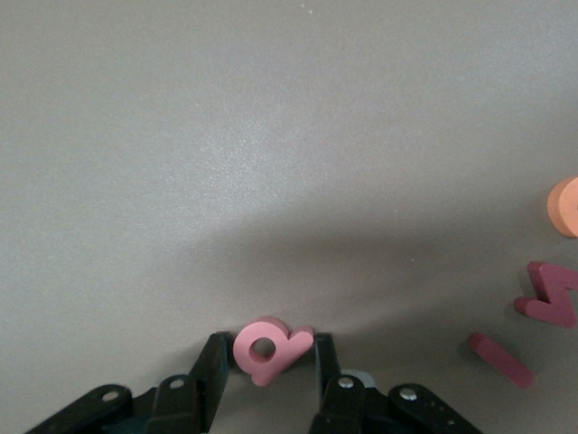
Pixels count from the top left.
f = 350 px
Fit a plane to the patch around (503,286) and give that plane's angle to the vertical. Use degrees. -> 90
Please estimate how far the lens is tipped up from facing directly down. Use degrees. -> 2
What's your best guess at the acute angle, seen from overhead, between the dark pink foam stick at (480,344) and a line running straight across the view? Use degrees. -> 39
